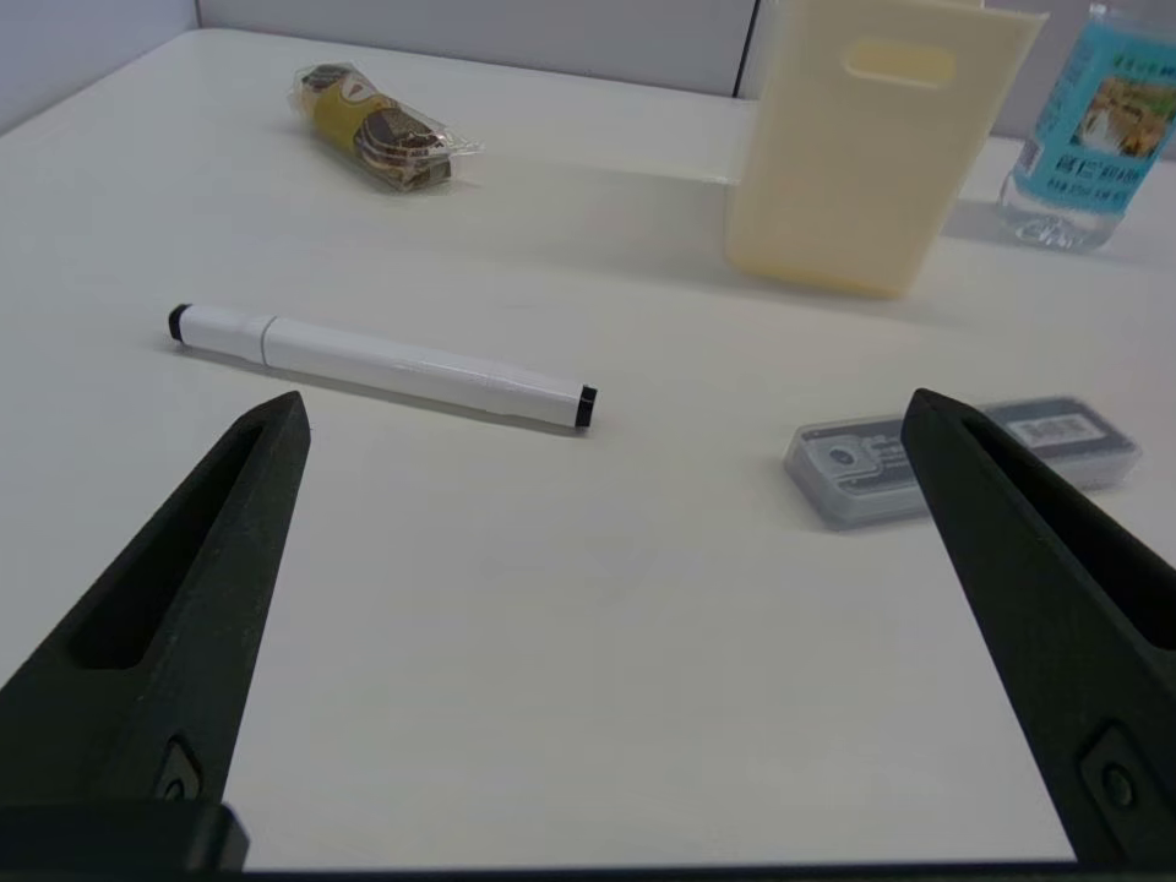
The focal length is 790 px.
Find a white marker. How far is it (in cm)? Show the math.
Position in the image: (297, 347)
Edge pixels: (168, 320), (591, 408)
Span in the image = √((591 - 168)² + (408 - 320)²) = 432 px
Actual span ≈ 15.3 cm
Depth = focal length × actual span / span in the image = 790 × 15.3 / 432 = 28.0 cm
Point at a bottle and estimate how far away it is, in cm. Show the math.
Position in the image: (1147, 53)
Edge pixels: (1062, 72), (1169, 139)
Span in the image = √((1169 - 1062)² + (139 - 72)²) = 126 px
Actual span ≈ 6.2 cm
Depth = focal length × actual span / span in the image = 790 × 6.2 / 126 = 38.9 cm
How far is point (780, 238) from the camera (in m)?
0.363
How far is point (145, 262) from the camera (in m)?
0.329
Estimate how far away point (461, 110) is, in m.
0.508
